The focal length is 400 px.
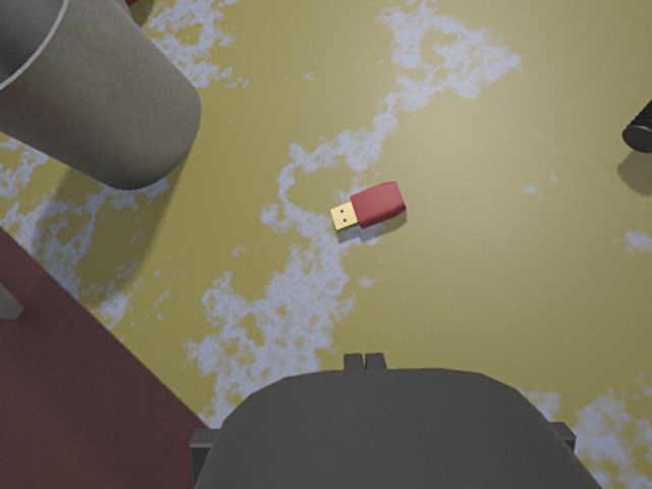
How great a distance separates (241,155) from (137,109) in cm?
6.1

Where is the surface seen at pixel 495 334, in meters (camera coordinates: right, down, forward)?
(0.075, 0.040, 0.176)

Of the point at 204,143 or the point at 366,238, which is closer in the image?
the point at 366,238

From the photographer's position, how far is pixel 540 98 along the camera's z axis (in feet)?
0.651

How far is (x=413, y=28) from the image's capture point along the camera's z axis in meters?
0.232

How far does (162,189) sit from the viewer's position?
256 mm

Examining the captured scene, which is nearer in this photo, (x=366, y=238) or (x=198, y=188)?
(x=366, y=238)

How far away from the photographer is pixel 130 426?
1.198 metres

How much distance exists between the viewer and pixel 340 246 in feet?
0.687

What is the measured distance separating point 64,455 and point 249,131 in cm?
144.5

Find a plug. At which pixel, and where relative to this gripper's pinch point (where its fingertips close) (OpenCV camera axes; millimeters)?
[370, 207], offset (9, -61, 60)

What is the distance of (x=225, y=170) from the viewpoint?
0.245 meters

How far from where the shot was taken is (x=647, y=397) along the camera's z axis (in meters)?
0.154

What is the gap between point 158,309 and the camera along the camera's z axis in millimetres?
233

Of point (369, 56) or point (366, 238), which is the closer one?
point (366, 238)

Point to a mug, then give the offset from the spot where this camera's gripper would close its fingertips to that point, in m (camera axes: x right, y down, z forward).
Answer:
(94, 91), offset (-0.125, -0.117, 0.055)

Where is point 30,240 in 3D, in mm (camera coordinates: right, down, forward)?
(-207, -2, 281)

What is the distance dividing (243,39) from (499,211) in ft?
0.661

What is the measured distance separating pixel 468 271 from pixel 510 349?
0.038 meters
